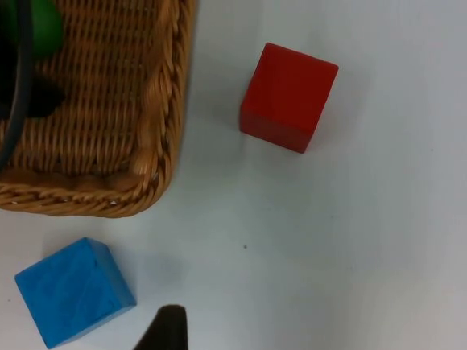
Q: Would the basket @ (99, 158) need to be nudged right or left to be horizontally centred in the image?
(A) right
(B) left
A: (A)
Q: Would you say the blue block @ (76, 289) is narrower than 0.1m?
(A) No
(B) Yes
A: (B)
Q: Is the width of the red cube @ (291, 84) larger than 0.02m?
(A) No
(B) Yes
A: (B)
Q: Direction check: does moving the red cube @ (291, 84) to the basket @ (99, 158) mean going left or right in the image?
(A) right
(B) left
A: (B)
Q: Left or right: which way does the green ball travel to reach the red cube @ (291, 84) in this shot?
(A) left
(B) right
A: (B)
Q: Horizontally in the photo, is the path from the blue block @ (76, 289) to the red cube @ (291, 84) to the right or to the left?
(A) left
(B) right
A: (B)
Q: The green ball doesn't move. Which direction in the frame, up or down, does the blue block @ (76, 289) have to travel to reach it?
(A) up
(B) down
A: (A)
